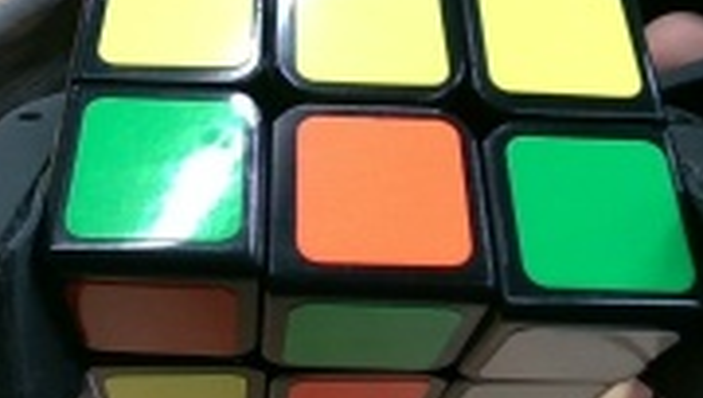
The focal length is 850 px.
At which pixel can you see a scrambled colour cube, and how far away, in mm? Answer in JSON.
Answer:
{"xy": [372, 150], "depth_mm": 71}

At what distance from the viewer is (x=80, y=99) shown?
7.2 centimetres

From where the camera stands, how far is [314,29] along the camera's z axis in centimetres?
7.5

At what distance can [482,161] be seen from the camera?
0.244 ft

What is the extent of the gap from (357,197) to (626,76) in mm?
27

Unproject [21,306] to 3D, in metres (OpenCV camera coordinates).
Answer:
(-0.027, 0.009, 0.068)

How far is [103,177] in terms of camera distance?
6.9cm

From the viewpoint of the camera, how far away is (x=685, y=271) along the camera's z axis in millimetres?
72

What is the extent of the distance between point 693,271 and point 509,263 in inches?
0.60

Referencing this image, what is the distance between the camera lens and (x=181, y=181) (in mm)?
68

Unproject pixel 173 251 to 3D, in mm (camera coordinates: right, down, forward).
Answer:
(-14, 4, 67)

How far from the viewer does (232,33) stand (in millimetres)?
73

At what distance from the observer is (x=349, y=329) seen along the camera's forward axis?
7.4 cm

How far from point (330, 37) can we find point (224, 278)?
0.02 m

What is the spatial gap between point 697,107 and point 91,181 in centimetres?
17.0
